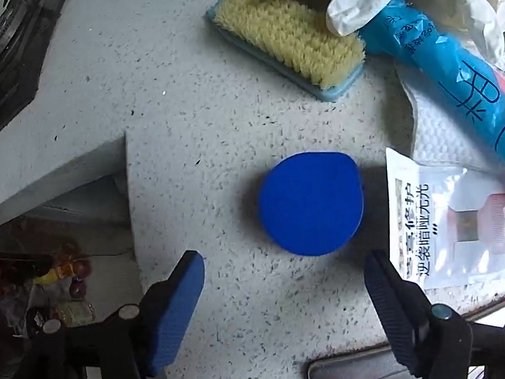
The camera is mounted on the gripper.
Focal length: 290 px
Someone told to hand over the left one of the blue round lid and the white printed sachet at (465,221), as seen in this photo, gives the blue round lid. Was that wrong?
no
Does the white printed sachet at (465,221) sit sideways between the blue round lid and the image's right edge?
yes
